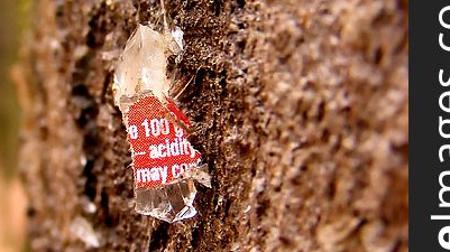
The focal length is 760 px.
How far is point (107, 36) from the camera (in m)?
0.098
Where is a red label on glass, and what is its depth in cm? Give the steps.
Position in the image: (158, 143)
Opposite edges: (148, 95), (166, 184)
Span in pixels = √((166 − 148)² + (184 − 95)²) = 91 px
Physical span ≈ 1.0 cm
Distance = focal length × physical span ÷ span in pixels = 760 × 1.0 ÷ 91 = 8.4 cm
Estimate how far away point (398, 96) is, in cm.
6.8
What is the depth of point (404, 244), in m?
0.069
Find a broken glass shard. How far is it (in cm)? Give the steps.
Position in the image: (156, 128)
Opposite edges: (140, 25), (174, 222)
Span in pixels = √((174 − 140)² + (222 − 25)²) = 200 px
Physical span ≈ 2.3 cm
Distance = focal length × physical span ÷ span in pixels = 760 × 2.3 ÷ 200 = 8.7 cm
